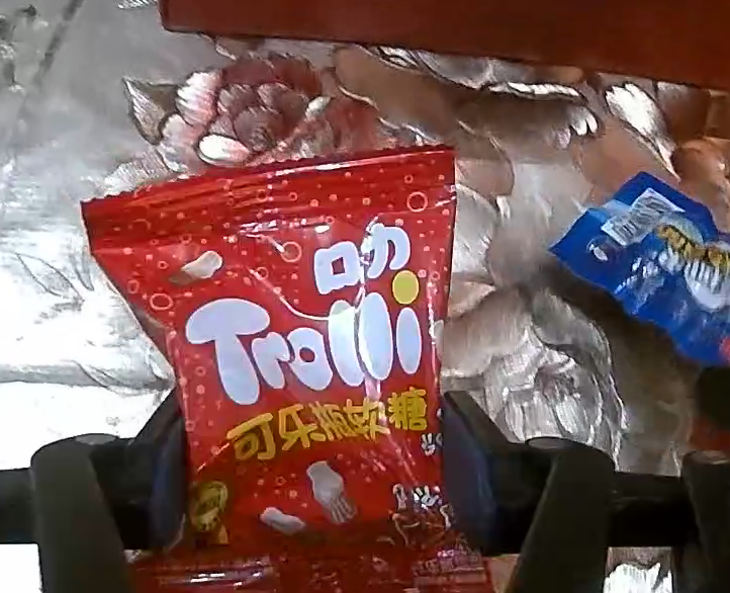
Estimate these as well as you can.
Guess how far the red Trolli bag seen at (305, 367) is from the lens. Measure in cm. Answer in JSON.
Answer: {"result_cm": 14.1}
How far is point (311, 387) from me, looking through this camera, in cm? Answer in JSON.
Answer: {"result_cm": 14.1}
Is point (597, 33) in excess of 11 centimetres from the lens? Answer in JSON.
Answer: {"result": true}
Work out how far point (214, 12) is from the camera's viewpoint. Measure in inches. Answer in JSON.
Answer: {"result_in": 9.1}
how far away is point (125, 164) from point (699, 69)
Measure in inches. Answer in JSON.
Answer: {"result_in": 8.6}
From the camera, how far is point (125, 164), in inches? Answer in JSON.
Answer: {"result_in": 8.5}
